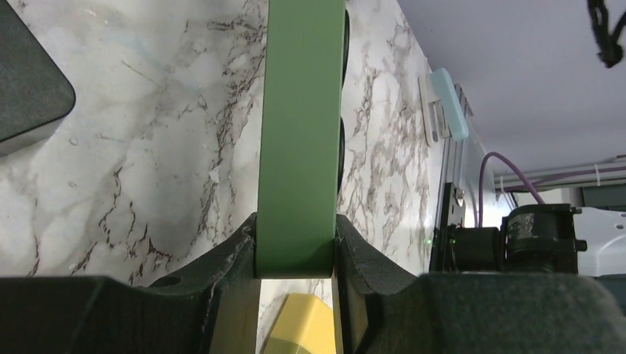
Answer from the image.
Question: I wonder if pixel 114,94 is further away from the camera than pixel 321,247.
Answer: yep

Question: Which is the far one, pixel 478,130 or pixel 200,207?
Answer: pixel 478,130

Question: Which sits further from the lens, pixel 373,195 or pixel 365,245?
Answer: pixel 373,195

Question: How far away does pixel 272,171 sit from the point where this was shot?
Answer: 11.8cm

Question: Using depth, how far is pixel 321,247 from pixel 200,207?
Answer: 9.0cm

